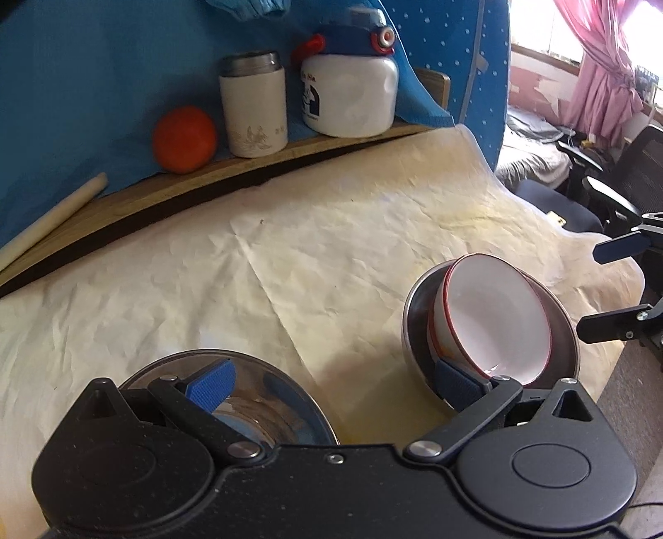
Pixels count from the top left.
1. am i right that the point at (138, 140) is further from camera than the dark steel bowl at (559, 332)
Yes
2. How far is the white flask at (252, 104) to the orange ball at (185, 139) (millimeters)? Leave out the unit.
75
3. what is distance of the white flask at (252, 104) to the camera
In millimeters, please. Leave out the unit.
260
4. Does the orange ball at (185, 139) lie beyond 400 millimetres of the camera?
No
5. quick q: the point at (227, 83) farther from cam than the point at (461, 222)?
No
